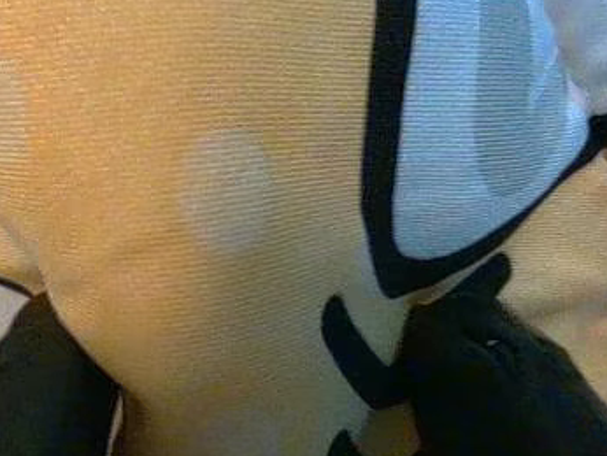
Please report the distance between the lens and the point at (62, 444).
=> About 6 cm from the camera.
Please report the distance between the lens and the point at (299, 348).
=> About 8 cm from the camera.
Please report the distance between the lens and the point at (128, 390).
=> About 7 cm from the camera.
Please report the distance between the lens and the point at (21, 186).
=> About 6 cm from the camera.
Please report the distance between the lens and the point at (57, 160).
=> About 6 cm from the camera.
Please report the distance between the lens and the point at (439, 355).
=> About 9 cm from the camera.
